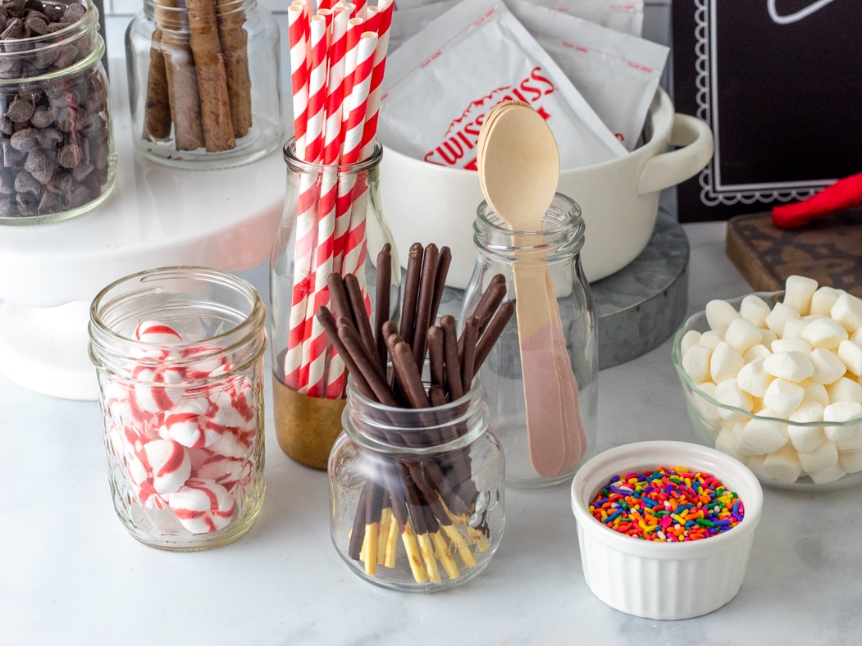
<question>What is the distance between the camera and the glass bowl of mini marshmallows @ <808, 384> in m?</question>
<answer>~0.700 m</answer>
<question>What is the length of the clear glass milk bottle @ <538, 343> at its widest or tallest, whichever is longer in m?</question>
<answer>~0.122 m</answer>
<question>Roughly how long would you say the mason jar of peppermint candies @ <181, 404> is in m?</question>
<answer>~0.114 m</answer>
<question>Please work out how wide the mason jar of peppermint candies @ <181, 404> is. Answer in m.</question>
<answer>~0.065 m</answer>
<question>wondering how long the wooden spoon @ <536, 308> is
Answer in m.</question>
<answer>~0.153 m</answer>
<question>Distance of the wooden spoon @ <536, 308> from the lens in m?</question>
<answer>~0.680 m</answer>
